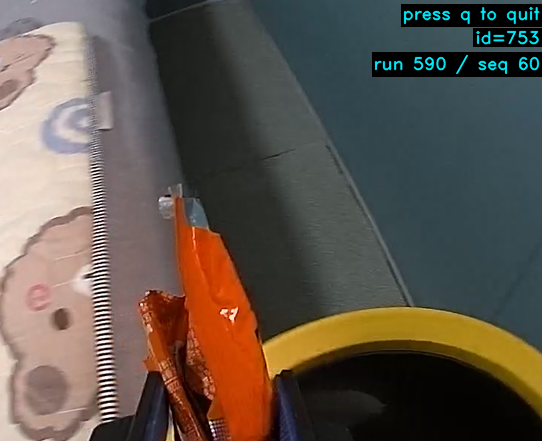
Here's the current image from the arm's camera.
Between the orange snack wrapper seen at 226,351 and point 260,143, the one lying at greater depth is point 260,143.
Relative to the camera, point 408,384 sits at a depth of 26.8 cm.
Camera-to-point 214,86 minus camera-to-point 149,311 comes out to 116.1 cm.
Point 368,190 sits 90.3 cm from the camera.
